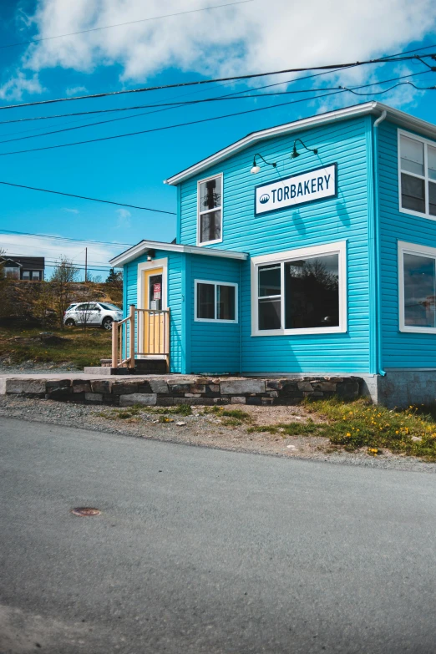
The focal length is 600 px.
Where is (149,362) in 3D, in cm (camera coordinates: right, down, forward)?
(-169, 86, 1474)

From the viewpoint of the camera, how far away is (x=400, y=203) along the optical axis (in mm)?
13688

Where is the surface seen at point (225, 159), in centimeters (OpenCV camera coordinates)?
(22, -467, 1673)

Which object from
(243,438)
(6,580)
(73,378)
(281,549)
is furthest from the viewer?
(73,378)

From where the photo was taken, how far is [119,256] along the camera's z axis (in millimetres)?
16656

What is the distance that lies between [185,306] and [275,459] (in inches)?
289

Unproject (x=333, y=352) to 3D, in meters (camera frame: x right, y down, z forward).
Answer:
(2.62, 0.57, 13.62)

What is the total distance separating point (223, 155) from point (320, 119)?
11.1 feet

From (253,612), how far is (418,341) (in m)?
11.5

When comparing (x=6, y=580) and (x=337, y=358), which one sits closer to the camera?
(x=6, y=580)

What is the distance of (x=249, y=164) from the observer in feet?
52.6

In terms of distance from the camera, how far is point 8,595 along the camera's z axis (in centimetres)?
346

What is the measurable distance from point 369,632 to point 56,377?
965cm

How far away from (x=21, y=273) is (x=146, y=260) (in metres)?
56.0

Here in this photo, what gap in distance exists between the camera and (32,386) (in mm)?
10906

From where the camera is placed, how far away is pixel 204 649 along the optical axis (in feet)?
9.73

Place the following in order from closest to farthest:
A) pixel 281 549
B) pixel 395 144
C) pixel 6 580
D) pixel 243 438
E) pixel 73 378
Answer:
pixel 6 580 → pixel 281 549 → pixel 243 438 → pixel 73 378 → pixel 395 144

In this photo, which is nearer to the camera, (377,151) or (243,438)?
(243,438)

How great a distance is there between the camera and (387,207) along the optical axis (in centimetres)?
1332

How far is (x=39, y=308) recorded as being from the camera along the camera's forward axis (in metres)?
31.9

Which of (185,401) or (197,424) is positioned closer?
(197,424)

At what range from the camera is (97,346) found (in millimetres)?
24422

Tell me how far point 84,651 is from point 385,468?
5510 mm
